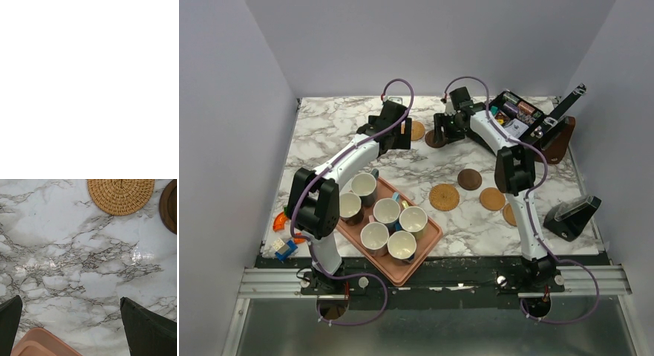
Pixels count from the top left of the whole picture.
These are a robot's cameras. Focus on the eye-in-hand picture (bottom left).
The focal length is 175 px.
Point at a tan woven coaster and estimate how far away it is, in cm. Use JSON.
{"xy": [121, 190], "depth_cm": 25.3}
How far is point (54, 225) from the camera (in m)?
0.27
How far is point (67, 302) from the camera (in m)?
0.28
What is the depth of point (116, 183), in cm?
25.1
